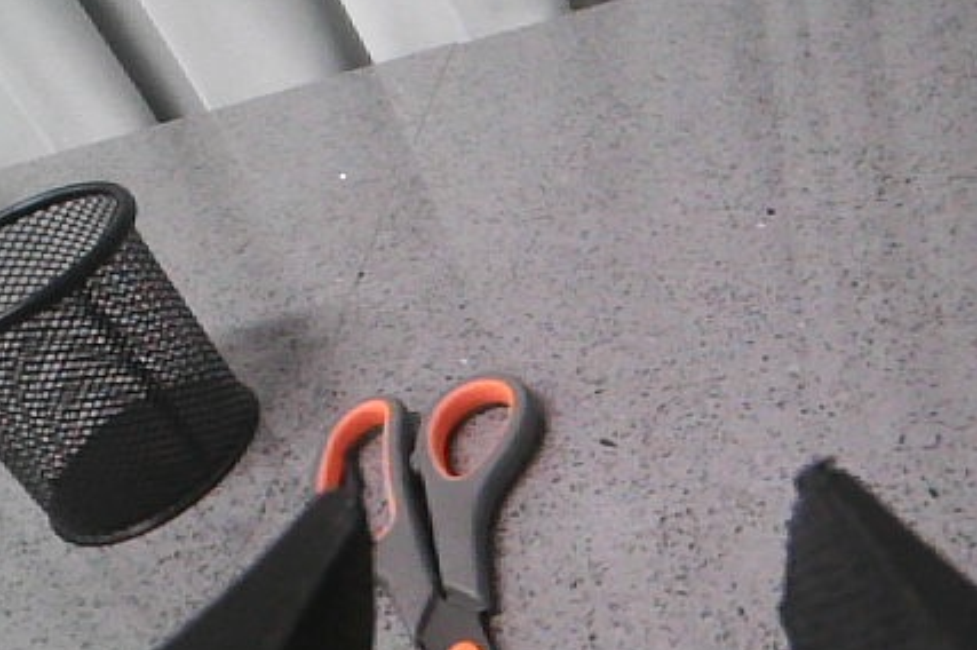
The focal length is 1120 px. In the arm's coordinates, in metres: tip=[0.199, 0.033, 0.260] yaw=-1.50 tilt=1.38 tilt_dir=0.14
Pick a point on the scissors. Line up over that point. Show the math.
Scissors: pixel (445, 566)
Spot straight below the gripper: below the picture
Error right in the picture: about -0.091 m
Error up in the picture: about 0.139 m
Picture right, in the arm's axes = (cos(yaw), sin(yaw)) = (cos(-1.50), sin(-1.50)) = (0.071, -0.997)
Picture up, in the arm's axes = (-sin(yaw), cos(yaw)) = (0.997, 0.071)
Move = error right * picture right + error up * picture up = -0.091 * (0.071, -0.997) + 0.139 * (0.997, 0.071) = (0.132, 0.101) m
New position = tip + move = (0.199, 0.033) + (0.132, 0.101) = (0.331, 0.134) m
Length of the move = sqrt(0.132^2 + 0.101^2) = 0.166 m
Lined up before the move (within 0.02 m)? 0.166 >= 0.02, so no
